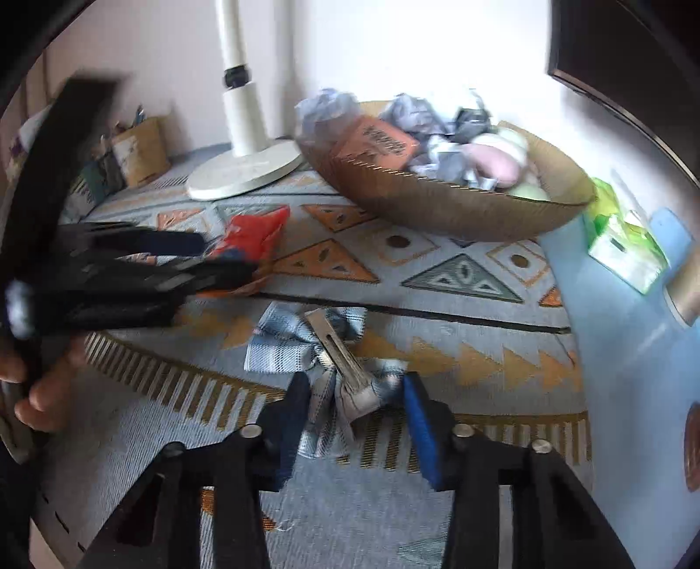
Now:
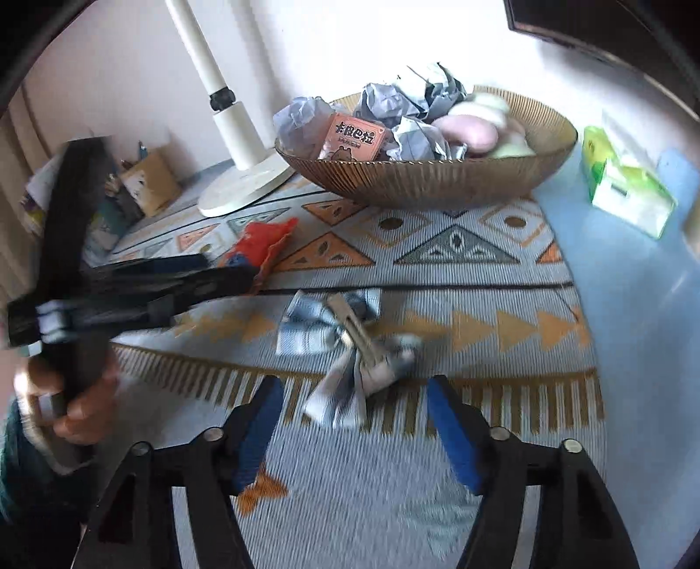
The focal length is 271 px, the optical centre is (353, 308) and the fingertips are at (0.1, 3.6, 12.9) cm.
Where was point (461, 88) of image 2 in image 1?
[488, 119]
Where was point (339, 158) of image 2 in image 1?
[362, 162]
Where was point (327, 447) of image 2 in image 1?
[322, 480]
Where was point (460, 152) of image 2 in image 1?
[488, 184]
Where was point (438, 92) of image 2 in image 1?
[468, 117]
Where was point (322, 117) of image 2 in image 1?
[351, 116]
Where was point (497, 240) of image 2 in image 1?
[503, 277]
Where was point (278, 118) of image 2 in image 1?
[303, 106]
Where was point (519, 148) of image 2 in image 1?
[534, 189]
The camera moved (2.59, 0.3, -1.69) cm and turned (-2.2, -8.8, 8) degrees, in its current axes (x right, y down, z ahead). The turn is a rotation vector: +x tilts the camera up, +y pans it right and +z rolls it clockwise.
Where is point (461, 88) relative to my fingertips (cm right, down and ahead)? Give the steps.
Match in image 1: (488, 119)
Lens distortion: noticeable, but triangulation still works here
With the camera's turn undone = (488, 119) rotated by (2.2, 8.8, -8) degrees = (517, 63)
Parallax in x = 517 - 461 = 56 px
Pixels from centre = 517 - 353 = 164 px
Depth = (focal length * move right - pixels from centre * move ahead) / parallax = (271 * 2.59 - 164 * (-1.69)) / 56 = (701.89 - (-277.16)) / 56 = 979.05 / 56 = 17.5 cm
Right of the camera: about 10.1 cm
Down from the camera: about -20.5 cm
Offset = (right, down, depth) - fingertips = (10.1, -20.5, 17.5) - (0.1, 3.6, 12.9) = (10.0, -24.1, 4.6) cm
Between the fingers? no
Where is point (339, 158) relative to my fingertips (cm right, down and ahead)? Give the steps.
Match in image 1: (362, 162)
Lens distortion: noticeable, but triangulation still works here
With the camera's turn undone = (362, 162) rotated by (2.2, 8.8, -8) degrees = (383, 144)
Parallax in x = 383 - 339 = 44 px
Pixels from centre = 383 - 353 = 30 px
Depth = (focal length * move right - pixels from centre * move ahead) / parallax = (271 * 2.59 - 30 * (-1.69)) / 44 = (701.89 - (-50.7)) / 44 = 752.59 / 44 = 17.1 cm
Right of the camera: about -1.0 cm
Down from the camera: about -10.6 cm
Offset = (right, down, depth) - fingertips = (-1.0, -10.6, 17.1) - (0.1, 3.6, 12.9) = (-1.1, -14.2, 4.2) cm
Between the fingers? no
